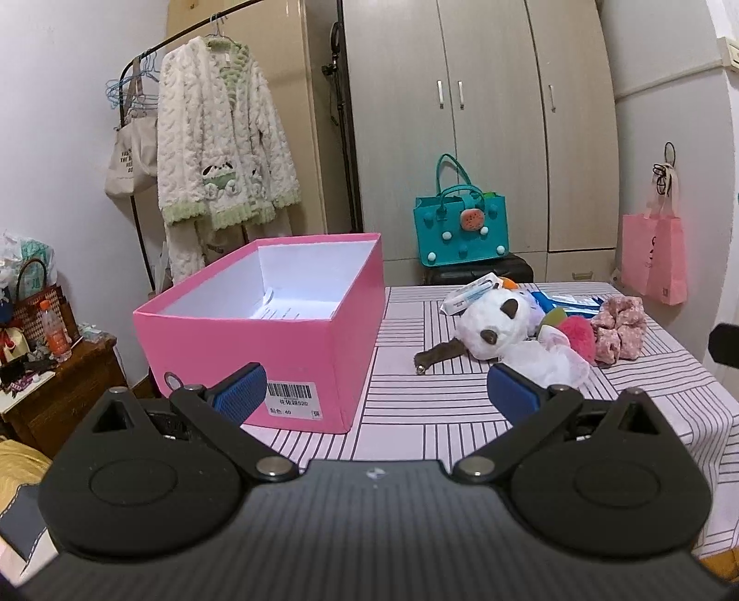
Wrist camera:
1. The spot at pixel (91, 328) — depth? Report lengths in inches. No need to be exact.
32
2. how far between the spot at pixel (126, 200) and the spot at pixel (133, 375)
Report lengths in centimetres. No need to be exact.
76
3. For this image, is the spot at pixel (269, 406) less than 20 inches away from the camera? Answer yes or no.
Yes
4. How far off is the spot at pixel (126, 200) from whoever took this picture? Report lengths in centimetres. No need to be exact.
118
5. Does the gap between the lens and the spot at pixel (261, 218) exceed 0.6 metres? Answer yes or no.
Yes
